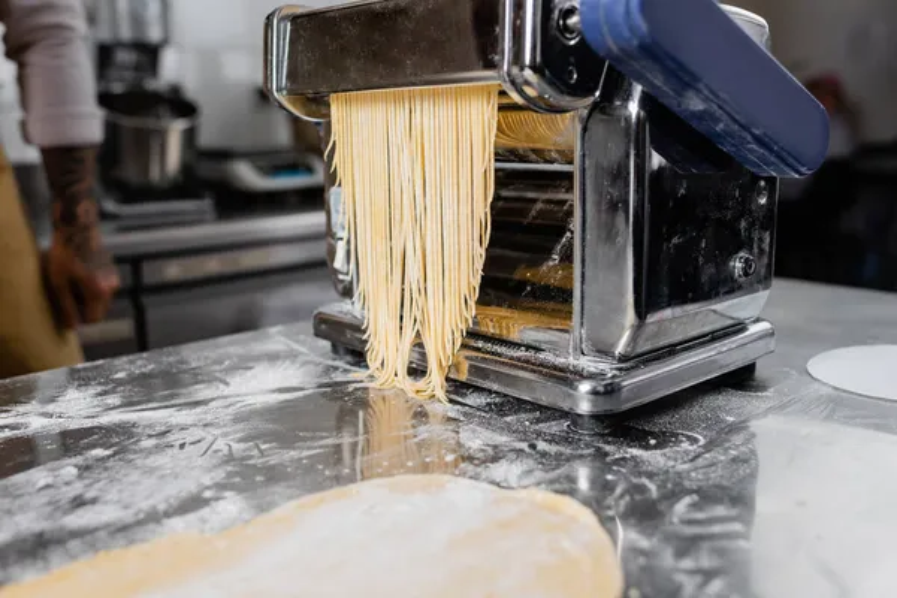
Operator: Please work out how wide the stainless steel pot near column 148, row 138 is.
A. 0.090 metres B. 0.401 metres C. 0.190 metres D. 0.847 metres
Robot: C.
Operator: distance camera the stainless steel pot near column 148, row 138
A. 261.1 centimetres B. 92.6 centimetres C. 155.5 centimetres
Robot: A.
